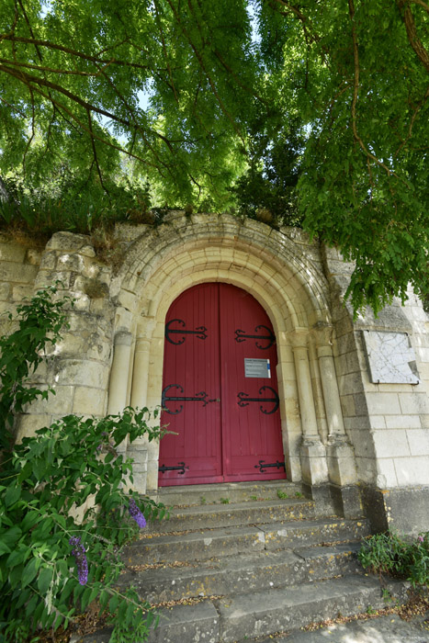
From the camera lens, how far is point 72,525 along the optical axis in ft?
4.68

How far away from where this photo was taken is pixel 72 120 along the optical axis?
3.46 meters

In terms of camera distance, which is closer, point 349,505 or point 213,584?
point 213,584

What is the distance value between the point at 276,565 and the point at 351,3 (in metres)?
3.68

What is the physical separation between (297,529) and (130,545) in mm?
1309

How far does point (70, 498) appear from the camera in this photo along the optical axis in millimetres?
1368

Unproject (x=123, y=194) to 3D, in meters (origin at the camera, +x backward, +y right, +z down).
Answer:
(-3.70, -1.08, -1.51)

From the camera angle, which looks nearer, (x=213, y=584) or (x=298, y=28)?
(x=213, y=584)

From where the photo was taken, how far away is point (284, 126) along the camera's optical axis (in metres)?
3.75

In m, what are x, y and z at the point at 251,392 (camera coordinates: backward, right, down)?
(-3.57, 0.42, 0.82)

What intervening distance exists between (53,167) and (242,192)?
2.24 metres

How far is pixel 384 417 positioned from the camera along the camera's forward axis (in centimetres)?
293

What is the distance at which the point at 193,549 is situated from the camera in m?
2.28

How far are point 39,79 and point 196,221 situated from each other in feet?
5.79

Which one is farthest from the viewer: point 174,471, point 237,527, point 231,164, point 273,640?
point 231,164

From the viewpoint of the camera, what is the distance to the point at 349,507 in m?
2.81

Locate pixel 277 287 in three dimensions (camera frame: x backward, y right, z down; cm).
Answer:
(-377, 77, -41)

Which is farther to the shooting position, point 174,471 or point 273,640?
point 174,471

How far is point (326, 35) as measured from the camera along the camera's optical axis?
7.11ft

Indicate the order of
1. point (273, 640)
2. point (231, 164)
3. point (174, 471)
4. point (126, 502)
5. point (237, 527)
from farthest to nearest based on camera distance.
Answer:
point (231, 164), point (174, 471), point (237, 527), point (273, 640), point (126, 502)

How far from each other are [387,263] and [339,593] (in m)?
2.36

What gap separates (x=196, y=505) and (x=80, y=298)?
206cm

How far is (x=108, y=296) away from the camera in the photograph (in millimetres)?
2740
